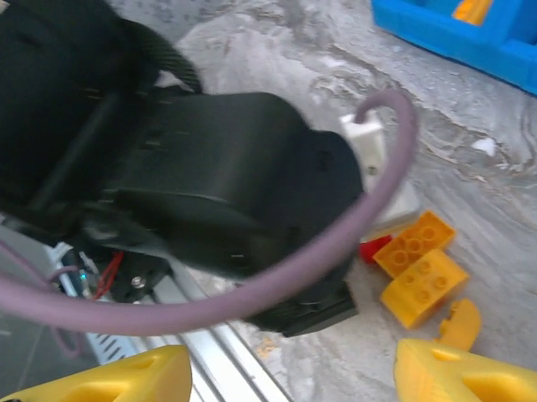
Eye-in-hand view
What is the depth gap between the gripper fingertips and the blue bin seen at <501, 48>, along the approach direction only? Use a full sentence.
Along the gripper's pointing direction, the blue bin seen at <501, 48> lies ahead of the fingertips by 28.6 cm.

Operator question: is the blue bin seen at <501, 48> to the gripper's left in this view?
No

